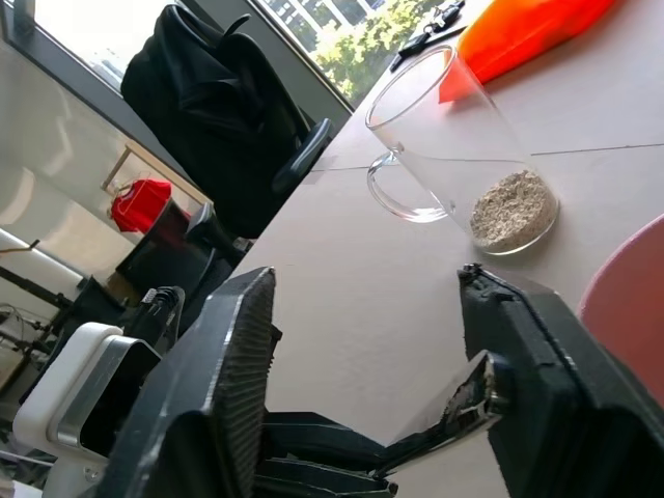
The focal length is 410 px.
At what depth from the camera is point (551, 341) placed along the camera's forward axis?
0.205 feet

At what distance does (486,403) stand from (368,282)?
0.320m

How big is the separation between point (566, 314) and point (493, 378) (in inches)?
0.64

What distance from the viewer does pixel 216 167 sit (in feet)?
3.091

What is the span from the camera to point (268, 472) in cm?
13.0

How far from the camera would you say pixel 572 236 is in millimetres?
258

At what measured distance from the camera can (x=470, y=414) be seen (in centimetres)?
7.7

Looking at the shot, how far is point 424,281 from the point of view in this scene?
33.4 centimetres

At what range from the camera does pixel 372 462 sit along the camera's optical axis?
0.117 meters

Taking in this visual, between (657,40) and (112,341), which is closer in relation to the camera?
(112,341)

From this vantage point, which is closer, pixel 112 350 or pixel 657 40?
pixel 112 350

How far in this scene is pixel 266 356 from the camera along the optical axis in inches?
3.28

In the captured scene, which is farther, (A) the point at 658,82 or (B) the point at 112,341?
(A) the point at 658,82

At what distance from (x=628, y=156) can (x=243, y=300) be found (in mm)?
292

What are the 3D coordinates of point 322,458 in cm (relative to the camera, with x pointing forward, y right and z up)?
(12.8, -0.1, -6.5)

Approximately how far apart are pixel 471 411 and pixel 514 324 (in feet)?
0.067

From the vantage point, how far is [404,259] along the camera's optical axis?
0.373 meters

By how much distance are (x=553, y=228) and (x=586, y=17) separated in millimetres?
240

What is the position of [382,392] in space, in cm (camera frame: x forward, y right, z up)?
(28.8, 4.0, -10.0)

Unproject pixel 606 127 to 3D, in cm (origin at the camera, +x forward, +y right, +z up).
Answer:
(29.2, 20.3, 8.9)

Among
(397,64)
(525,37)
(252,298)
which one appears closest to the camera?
(252,298)

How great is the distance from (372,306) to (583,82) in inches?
10.33

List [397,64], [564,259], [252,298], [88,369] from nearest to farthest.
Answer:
[252,298]
[88,369]
[564,259]
[397,64]
